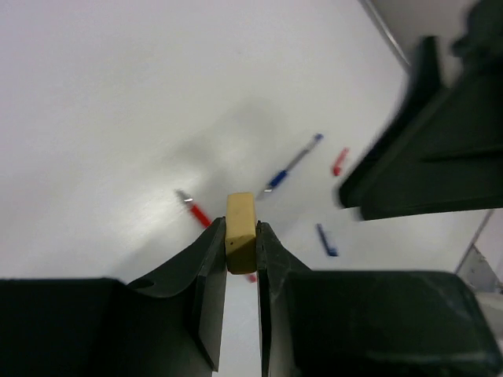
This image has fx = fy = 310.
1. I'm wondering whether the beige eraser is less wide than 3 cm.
yes
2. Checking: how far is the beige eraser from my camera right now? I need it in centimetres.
about 12.9 cm
